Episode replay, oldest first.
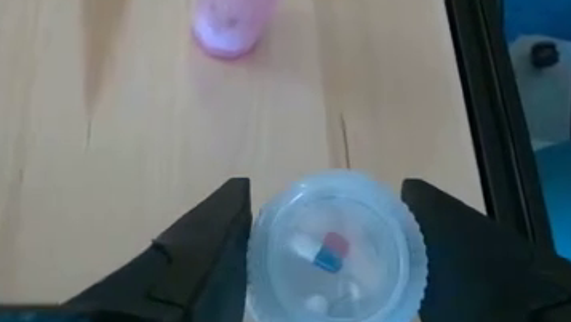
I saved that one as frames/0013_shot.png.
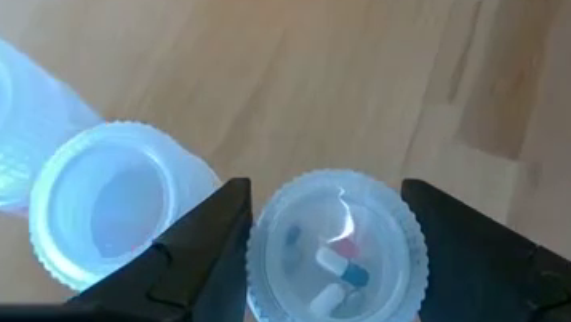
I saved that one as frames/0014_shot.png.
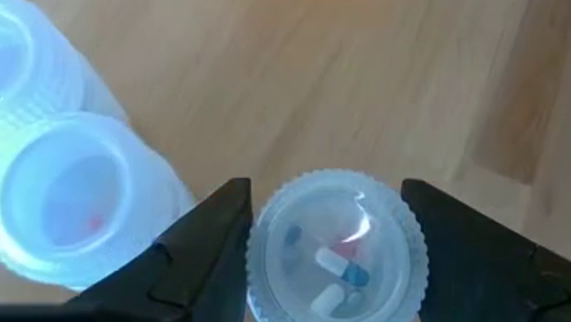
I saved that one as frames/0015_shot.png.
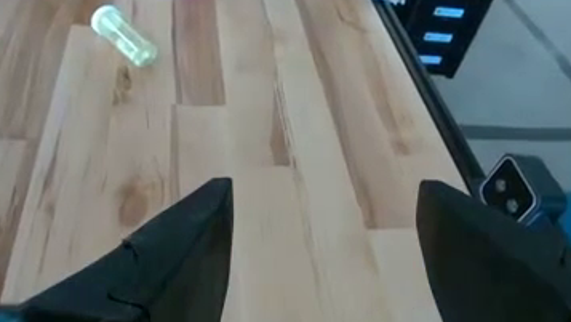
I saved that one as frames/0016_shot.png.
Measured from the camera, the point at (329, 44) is 0.508 meters away.
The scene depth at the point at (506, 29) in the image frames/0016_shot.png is 2.220 meters.
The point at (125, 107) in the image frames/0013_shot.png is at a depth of 0.153 meters.
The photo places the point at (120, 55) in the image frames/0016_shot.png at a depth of 0.438 meters.
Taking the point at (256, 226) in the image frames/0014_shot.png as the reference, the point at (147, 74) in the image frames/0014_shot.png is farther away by 0.075 meters.
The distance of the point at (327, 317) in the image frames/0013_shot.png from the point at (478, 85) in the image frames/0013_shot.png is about 0.124 meters.
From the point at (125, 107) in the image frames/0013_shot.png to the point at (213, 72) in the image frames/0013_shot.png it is 0.029 meters.
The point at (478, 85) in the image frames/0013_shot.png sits 0.180 meters from the camera.
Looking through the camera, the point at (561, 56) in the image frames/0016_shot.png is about 2.157 meters away.
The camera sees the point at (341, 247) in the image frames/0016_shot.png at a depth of 0.347 meters.
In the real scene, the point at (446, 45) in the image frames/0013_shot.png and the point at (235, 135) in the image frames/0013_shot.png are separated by 0.085 meters, point to point.
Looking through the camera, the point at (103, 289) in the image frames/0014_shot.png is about 0.063 meters away.
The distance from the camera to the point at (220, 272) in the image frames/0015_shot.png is 0.072 meters.
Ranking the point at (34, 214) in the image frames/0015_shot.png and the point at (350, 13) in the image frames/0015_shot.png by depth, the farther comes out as the point at (350, 13) in the image frames/0015_shot.png.
